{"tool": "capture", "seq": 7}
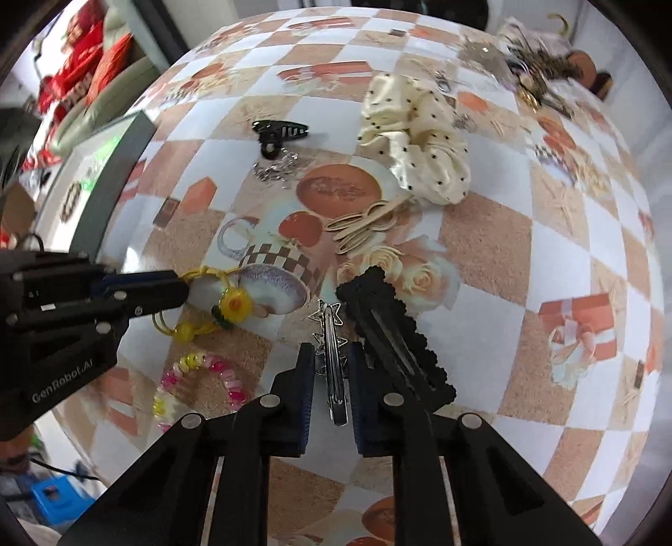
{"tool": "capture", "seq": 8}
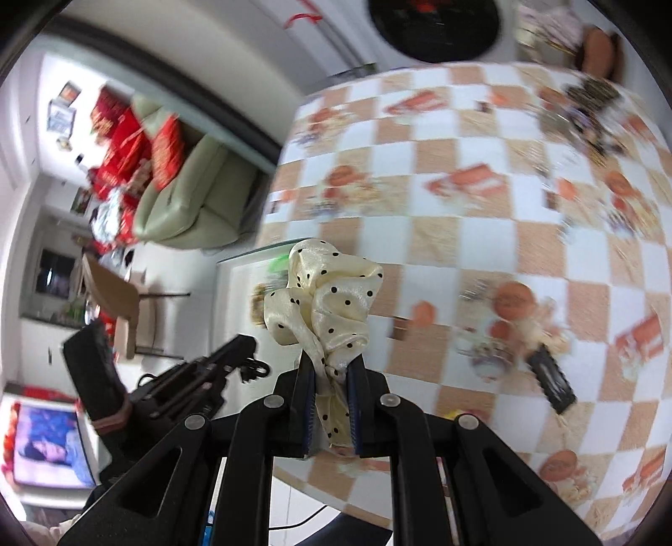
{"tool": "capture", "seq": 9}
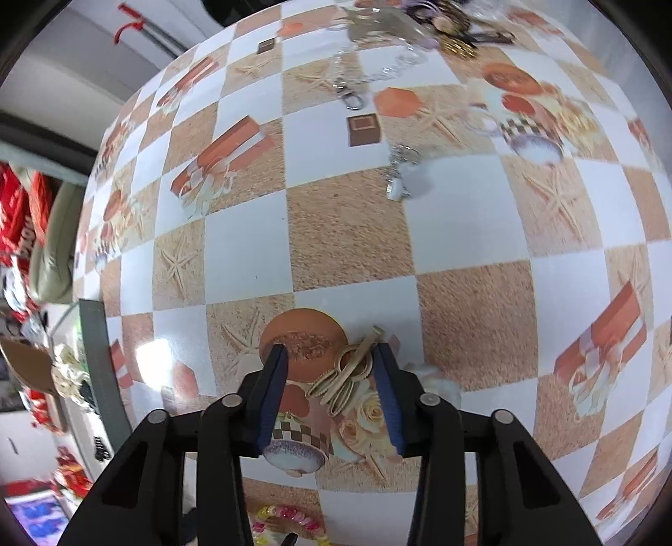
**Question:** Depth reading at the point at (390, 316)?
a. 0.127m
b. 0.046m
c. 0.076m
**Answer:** a

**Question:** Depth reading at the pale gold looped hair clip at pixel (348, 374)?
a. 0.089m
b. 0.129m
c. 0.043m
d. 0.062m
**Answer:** b

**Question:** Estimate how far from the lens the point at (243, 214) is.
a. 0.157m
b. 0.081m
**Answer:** a

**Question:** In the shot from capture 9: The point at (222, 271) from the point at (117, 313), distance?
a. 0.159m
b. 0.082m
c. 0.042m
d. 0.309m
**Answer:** a

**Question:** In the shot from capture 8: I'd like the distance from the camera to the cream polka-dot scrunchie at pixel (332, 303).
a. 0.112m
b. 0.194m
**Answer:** a

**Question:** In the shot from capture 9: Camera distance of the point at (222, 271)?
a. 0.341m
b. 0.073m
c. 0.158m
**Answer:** c

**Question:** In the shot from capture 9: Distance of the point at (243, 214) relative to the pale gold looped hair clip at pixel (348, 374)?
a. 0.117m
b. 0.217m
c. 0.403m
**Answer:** a

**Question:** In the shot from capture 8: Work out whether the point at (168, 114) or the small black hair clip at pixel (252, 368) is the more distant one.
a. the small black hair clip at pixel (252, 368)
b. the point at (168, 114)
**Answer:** b

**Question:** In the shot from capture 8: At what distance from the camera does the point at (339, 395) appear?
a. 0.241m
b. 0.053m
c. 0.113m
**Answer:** c

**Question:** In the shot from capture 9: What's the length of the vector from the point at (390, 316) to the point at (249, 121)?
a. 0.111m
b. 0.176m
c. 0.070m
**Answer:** b

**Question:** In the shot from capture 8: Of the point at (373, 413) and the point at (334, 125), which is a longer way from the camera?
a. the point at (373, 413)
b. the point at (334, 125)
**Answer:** b

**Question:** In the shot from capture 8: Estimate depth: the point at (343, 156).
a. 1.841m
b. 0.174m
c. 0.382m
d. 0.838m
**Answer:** c

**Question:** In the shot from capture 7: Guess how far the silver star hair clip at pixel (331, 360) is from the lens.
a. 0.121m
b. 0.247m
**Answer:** a

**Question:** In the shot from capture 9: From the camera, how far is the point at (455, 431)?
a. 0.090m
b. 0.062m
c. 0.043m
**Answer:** b

